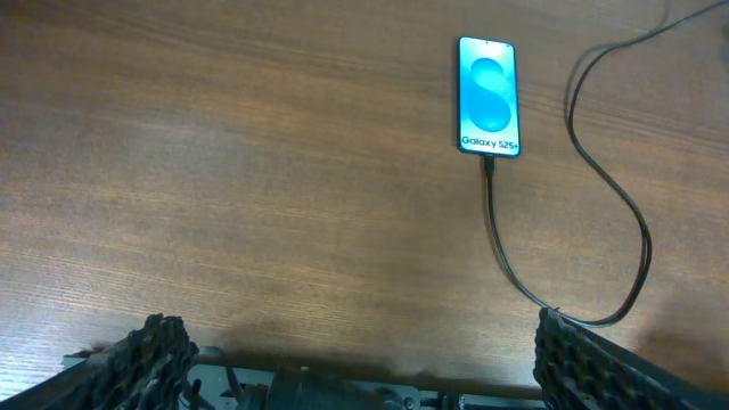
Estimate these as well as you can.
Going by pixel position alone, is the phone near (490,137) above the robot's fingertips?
Yes.
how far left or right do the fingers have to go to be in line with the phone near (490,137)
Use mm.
Around 146 millimetres right.
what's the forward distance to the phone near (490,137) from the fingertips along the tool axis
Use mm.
Approx. 353 millimetres.
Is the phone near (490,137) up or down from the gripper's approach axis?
Go down.
